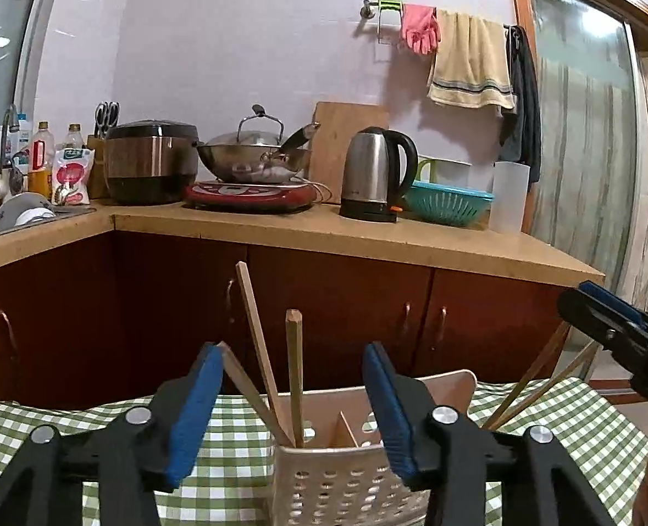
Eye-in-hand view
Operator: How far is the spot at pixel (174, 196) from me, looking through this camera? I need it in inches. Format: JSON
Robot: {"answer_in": 34.0}
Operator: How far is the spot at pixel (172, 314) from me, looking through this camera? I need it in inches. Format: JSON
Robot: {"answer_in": 28.7}
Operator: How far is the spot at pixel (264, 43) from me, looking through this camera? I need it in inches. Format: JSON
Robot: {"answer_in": 41.3}
